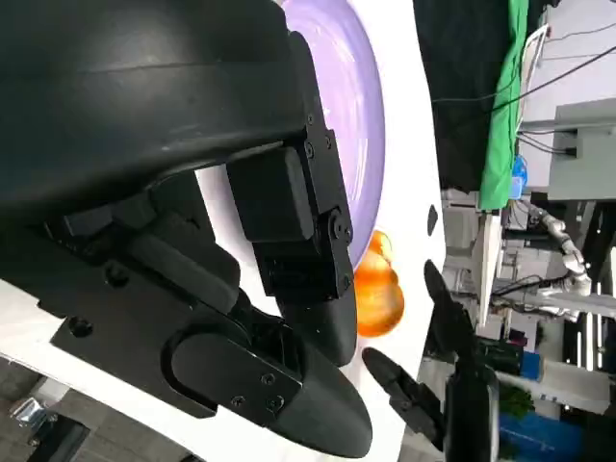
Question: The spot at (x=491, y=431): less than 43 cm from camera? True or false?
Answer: True

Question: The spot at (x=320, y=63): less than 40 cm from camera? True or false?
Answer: True

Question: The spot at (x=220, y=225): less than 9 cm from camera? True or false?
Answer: False

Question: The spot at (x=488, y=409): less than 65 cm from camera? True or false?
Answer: True

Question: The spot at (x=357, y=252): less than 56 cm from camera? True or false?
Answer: True

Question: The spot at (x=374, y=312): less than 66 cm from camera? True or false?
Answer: True

